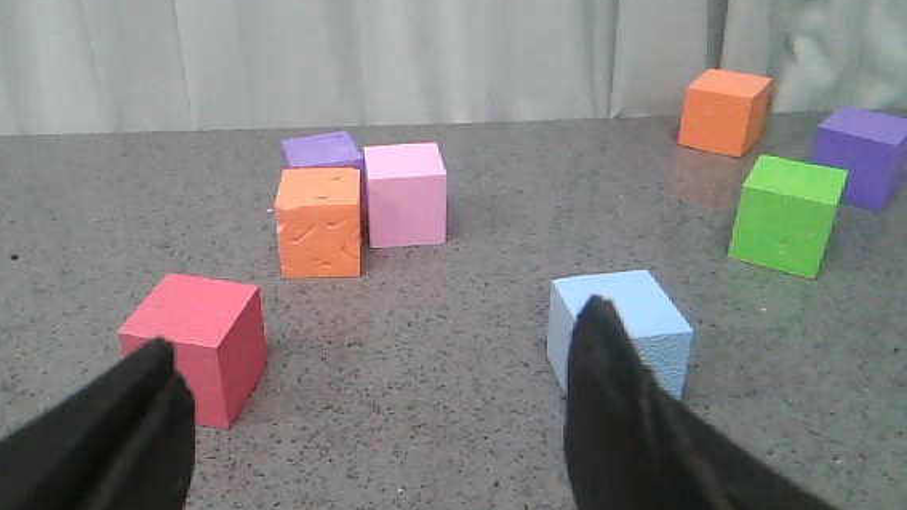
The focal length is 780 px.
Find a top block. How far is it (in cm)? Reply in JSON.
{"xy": [727, 103], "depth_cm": 72.2}
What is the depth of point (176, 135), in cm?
82.8
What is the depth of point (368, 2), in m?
0.777
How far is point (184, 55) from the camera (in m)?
0.801
